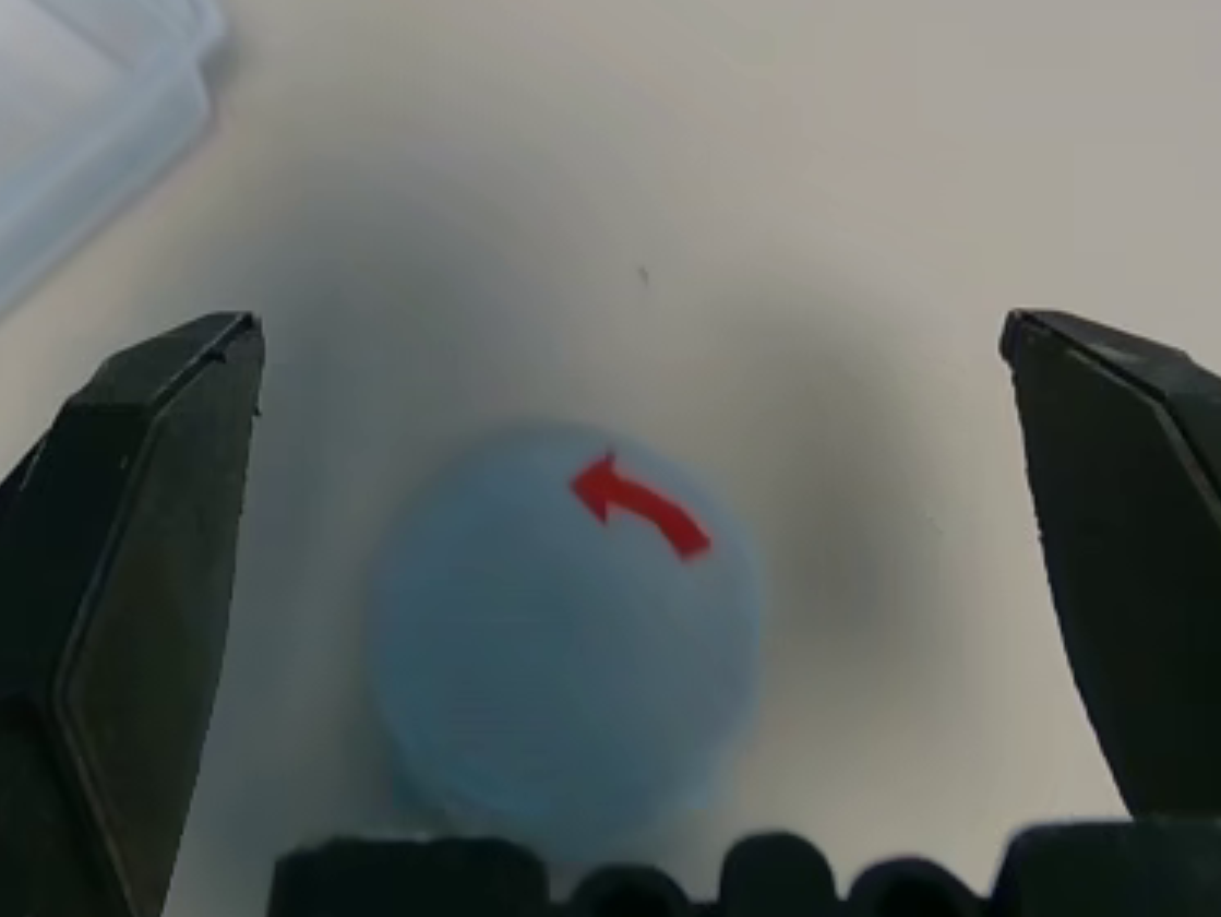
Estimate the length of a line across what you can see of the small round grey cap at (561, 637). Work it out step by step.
Physical size ≈ 5.3 cm
Edges: (375, 563), (749, 712)
Apparent size = √((749 − 375)² + (712 − 563)²) = 403 px
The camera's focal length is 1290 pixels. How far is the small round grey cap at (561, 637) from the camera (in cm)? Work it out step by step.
Depth = focal length × physical size ÷ apparent size = 1290 × 5.3 ÷ 403 = 17.0 cm
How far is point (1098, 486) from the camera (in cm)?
10.4
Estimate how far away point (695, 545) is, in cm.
17.2
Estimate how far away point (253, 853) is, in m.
0.156
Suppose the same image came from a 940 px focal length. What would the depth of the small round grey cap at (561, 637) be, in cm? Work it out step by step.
Depth = focal length × physical size ÷ apparent size = 940 × 5.3 ÷ 403 = 12.4 cm
